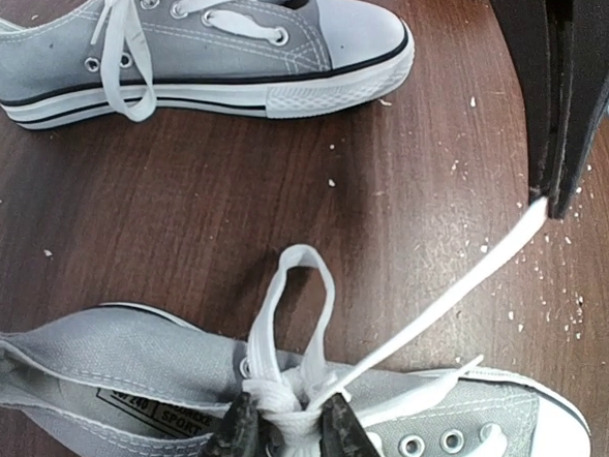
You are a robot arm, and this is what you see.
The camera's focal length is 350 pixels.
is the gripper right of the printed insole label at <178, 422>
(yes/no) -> yes
